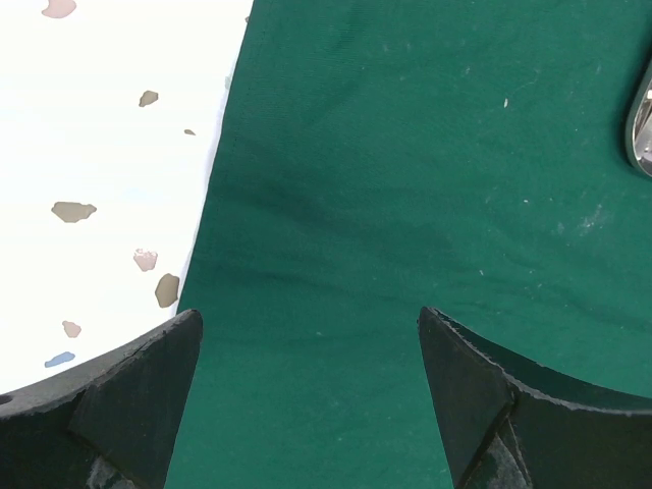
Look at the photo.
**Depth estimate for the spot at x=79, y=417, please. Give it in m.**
0.074 m

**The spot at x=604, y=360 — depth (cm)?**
30.2 cm

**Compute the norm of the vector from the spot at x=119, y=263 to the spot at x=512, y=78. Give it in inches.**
9.4 in

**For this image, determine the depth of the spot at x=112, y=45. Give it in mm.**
178 mm

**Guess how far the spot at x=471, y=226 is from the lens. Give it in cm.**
24.3 cm

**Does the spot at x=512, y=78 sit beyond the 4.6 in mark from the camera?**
Yes

